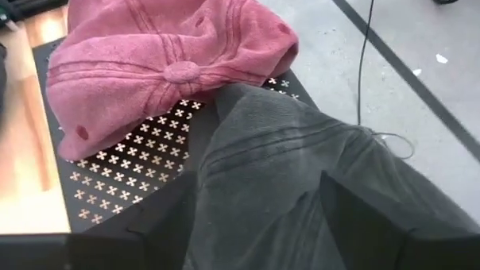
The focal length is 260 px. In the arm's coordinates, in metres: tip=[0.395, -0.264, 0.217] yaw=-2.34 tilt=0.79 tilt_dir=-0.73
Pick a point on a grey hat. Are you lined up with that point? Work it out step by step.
Grey hat: at (286, 167)
Going straight down, the gripper lands at: (258, 194)
Gap right in the picture ≈ 0.014 m
Gap up in the picture ≈ 0.014 m
Picture right, in the arm's axes = (cos(yaw), sin(yaw)) = (cos(-2.34), sin(-2.34)) = (-0.696, -0.718)
Picture up, in the arm's axes = (-sin(yaw), cos(yaw)) = (0.718, -0.696)
Move = gap right · picture right + gap up · picture up = 0.014 · (-0.696, -0.718) + 0.014 · (0.718, -0.696) = (0.000, -0.020) m
Target = tip + move = (0.395, -0.264) + (0.000, -0.020) = (0.395, -0.284) m
Distance to move = √(0.000² + (-0.020)²) = 0.02000 m
Lined up (within 0.02 m)? 0.02000 ≥ 0.02, so no
